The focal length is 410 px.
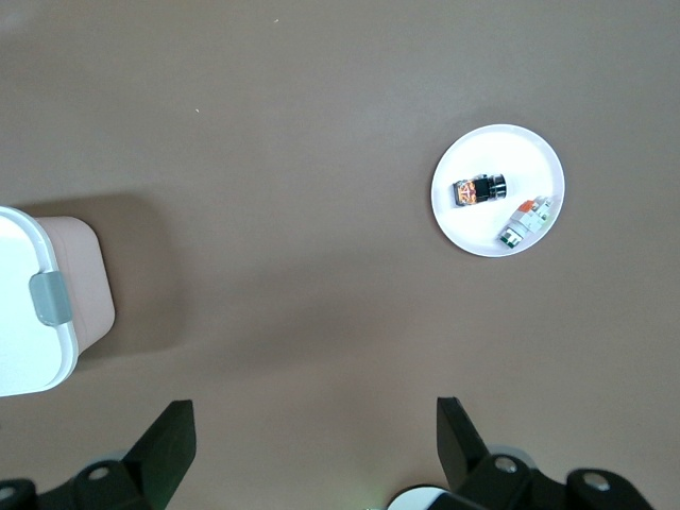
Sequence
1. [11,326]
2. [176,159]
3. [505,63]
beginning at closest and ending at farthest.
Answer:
[11,326] → [505,63] → [176,159]

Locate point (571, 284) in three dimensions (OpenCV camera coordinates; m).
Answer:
(0.343, 0.041, 0.612)

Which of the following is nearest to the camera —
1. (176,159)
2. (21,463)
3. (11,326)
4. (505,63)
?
(11,326)

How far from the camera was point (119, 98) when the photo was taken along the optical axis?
23.47 inches

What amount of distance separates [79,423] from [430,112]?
76.6 cm

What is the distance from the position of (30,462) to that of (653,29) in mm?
1183

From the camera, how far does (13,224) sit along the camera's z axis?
0.474 meters

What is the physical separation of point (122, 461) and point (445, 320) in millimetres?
563

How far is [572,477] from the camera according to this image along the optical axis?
0.322ft

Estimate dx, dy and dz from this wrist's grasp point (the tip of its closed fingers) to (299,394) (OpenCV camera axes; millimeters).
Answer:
(-60, 164, 503)

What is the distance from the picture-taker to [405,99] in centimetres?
57.8

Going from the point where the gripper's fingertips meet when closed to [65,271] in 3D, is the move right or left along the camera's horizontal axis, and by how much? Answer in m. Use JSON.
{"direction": "left", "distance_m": 0.343}

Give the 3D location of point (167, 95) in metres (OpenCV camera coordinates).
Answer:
(-0.254, -0.234, 0.592)

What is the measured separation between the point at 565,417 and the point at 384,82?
588 mm

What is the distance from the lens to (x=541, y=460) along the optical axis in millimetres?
667

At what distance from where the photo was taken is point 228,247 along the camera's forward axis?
628 millimetres

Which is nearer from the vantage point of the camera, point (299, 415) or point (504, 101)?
point (504, 101)

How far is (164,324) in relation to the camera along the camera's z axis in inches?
25.85

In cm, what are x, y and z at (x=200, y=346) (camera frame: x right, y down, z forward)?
(-22.9, 14.5, 66.0)

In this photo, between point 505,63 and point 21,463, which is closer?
point 505,63

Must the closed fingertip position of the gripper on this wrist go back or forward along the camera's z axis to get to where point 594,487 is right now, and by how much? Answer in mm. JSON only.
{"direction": "back", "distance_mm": 71}

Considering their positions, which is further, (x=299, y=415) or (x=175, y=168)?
(x=299, y=415)

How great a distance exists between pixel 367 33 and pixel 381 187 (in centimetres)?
21.2

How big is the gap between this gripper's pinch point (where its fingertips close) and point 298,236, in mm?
468

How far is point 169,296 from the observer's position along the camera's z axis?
0.647 metres

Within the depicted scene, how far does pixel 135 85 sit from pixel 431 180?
1.482 ft

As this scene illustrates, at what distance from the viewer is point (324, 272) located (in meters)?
0.627
